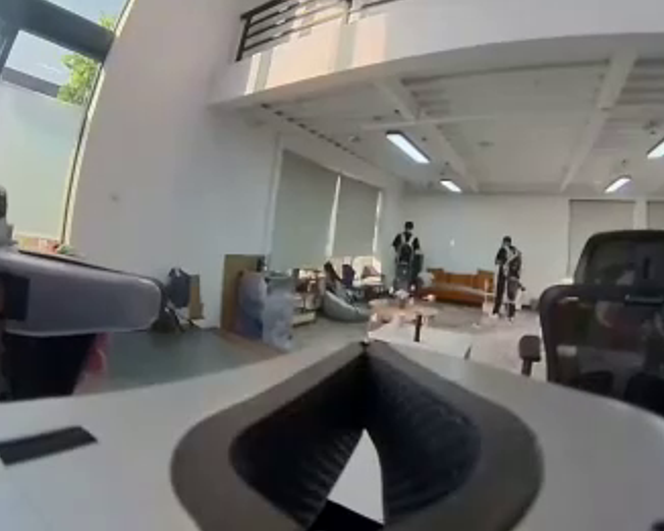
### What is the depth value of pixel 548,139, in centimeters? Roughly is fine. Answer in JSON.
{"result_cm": 306}

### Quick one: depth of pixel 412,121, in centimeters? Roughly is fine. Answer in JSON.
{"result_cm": 304}

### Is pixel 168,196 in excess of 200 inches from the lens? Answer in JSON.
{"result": false}

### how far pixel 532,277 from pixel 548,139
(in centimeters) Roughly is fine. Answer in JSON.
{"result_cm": 310}

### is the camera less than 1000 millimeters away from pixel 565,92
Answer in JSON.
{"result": false}

